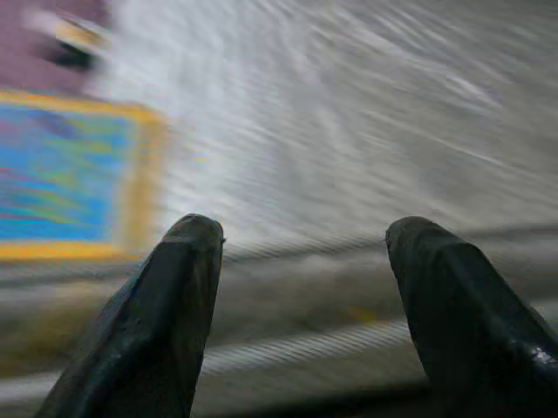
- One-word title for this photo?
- Gripper
- What is the distance between the camera and the point at (71, 178) (inches)?
- 10.2 inches.
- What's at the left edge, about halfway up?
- A blue panel with a yellow border
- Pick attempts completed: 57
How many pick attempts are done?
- 57 pick attempts have been completed.
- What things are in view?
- Two dark gripper fingers, a shiny grey surface, a blue panel with a yellow border, and a small blurry object on a purplish area.
